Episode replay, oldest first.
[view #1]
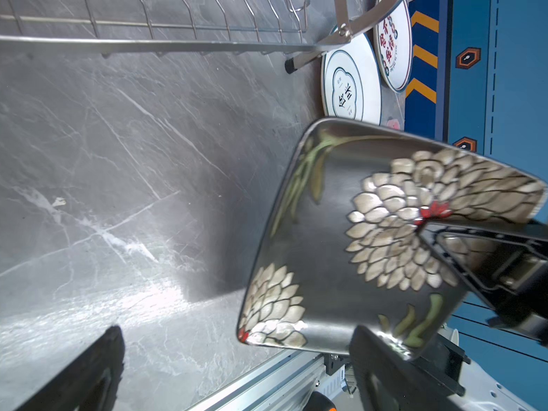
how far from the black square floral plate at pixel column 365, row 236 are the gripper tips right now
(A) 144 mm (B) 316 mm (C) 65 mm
A
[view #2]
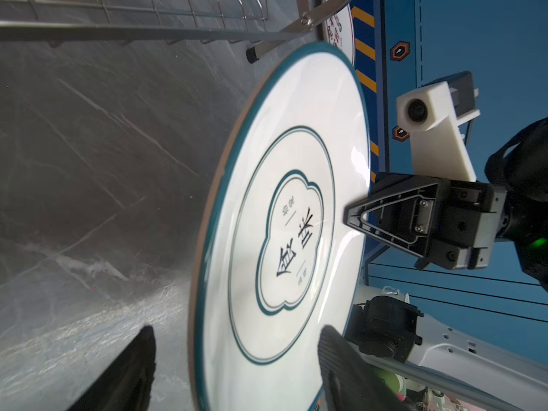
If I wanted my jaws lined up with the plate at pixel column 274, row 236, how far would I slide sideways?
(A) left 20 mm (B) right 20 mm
B
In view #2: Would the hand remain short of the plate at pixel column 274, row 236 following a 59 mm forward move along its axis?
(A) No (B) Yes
A
